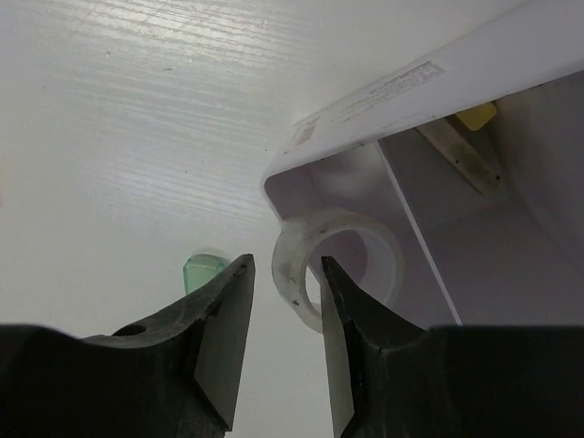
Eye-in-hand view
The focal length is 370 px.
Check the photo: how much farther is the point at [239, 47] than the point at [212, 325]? 9.4 cm
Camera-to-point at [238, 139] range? 20.6 cm
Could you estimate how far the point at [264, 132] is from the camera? 20.2 cm
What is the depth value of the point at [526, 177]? 16.5 cm
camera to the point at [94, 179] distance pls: 22.9 cm
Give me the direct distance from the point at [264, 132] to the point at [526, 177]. 13.1 cm
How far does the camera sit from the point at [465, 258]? 18.0 cm
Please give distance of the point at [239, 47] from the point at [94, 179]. 12.3 cm
